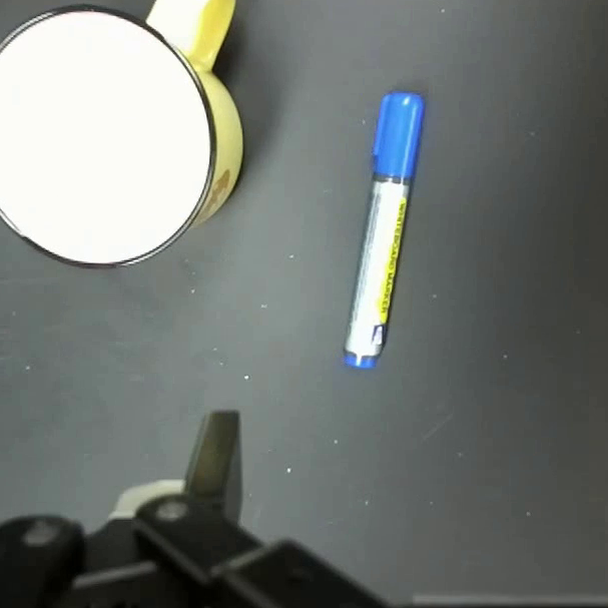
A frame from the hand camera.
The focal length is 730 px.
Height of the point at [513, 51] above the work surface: 0.00 m
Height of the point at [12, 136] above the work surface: 0.09 m
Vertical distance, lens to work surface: 0.37 m
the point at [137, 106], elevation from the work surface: 0.09 m
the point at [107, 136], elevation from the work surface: 0.09 m
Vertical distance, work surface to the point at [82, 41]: 0.09 m
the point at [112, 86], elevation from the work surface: 0.09 m
